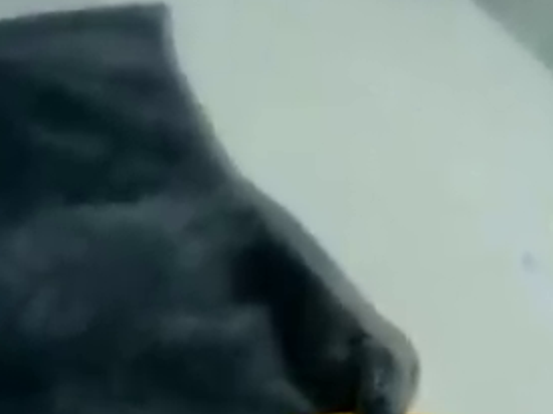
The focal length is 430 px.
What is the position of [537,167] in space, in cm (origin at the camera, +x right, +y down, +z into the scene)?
(27.9, -4.5, 39.7)

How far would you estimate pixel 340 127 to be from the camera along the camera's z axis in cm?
31.2

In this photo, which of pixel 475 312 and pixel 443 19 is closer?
pixel 475 312

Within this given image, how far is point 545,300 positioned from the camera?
0.266 m

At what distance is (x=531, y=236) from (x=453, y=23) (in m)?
0.468

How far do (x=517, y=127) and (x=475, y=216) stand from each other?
22.0 centimetres

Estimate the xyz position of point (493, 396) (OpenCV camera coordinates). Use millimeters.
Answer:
(118, 109, 200)

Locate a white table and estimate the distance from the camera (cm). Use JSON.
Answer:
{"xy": [505, 224], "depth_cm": 30.8}

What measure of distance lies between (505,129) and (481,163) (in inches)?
4.36

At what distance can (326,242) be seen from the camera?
23.8cm

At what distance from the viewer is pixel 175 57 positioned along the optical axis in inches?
11.89

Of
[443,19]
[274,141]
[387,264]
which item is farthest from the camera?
[443,19]

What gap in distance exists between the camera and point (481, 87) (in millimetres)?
478

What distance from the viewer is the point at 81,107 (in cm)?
22.9

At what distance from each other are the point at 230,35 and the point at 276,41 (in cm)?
4.5

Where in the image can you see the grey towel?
(3, 304)

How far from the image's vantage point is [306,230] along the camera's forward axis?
239 mm

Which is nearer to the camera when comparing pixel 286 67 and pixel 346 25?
pixel 286 67

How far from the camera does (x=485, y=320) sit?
23.5 centimetres
